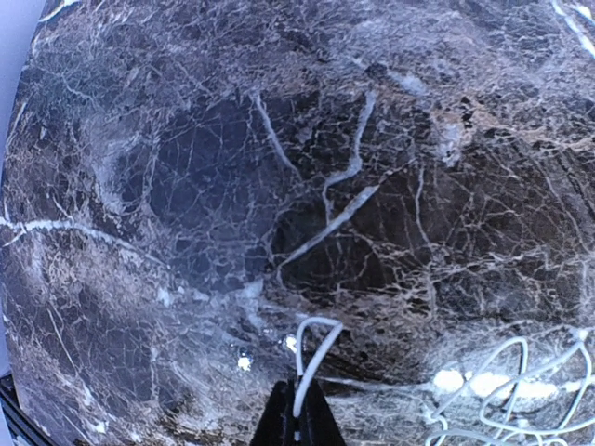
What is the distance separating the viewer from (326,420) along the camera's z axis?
0.07 meters

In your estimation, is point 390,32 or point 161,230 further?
point 161,230

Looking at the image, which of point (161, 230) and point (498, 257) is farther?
point (161, 230)

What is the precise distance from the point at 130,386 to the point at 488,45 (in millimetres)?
232

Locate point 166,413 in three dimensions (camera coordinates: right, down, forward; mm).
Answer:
(-64, 99, 139)

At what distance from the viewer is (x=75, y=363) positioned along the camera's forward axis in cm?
15.8

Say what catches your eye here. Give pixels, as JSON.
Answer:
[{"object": "white strand", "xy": [321, 358]}]

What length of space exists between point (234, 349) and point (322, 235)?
0.06m

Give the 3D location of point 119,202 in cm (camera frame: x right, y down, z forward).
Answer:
(-8.1, -1.1, 13.8)

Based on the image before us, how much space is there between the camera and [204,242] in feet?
0.41

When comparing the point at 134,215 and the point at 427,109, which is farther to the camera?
the point at 134,215

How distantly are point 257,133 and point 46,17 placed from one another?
0.730 ft

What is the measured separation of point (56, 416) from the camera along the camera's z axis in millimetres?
176

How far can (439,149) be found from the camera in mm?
100

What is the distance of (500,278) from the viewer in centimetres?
9.6

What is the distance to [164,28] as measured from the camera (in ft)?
0.42

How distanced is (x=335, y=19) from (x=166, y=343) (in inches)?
6.22

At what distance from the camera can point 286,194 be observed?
0.12 metres
